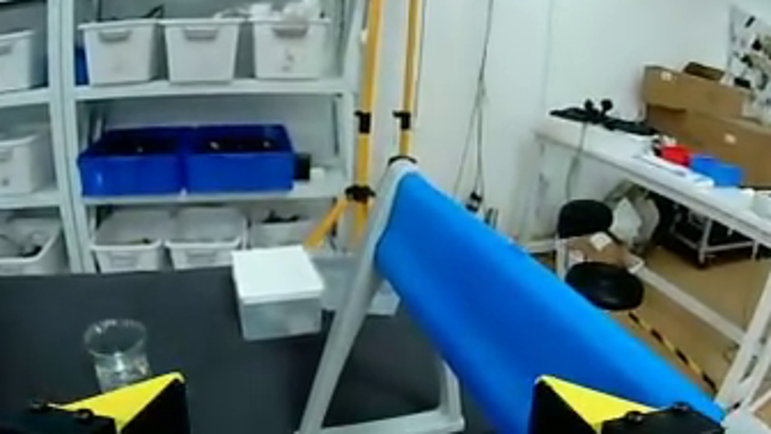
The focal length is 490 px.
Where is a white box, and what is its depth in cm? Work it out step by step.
Location: (278, 295)
Edge pixels: (236, 296), (323, 288)
Size in pixels = sqrt((323 - 236)**2 + (296 - 288)**2) = 87 px
Actual size ~ 10.6 cm
Depth = focal length * actual size / size in pixels = 490 * 10.6 / 87 = 59.7 cm
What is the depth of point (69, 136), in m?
1.596
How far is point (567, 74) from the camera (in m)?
2.707
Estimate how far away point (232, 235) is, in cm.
208.4
